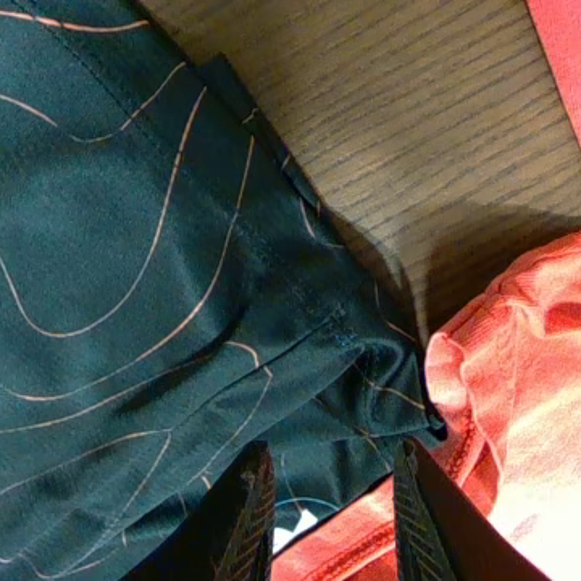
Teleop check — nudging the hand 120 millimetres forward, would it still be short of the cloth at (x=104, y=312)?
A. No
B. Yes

A.

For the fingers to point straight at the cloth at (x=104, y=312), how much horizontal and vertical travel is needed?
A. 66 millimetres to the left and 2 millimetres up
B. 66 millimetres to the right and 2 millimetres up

A.

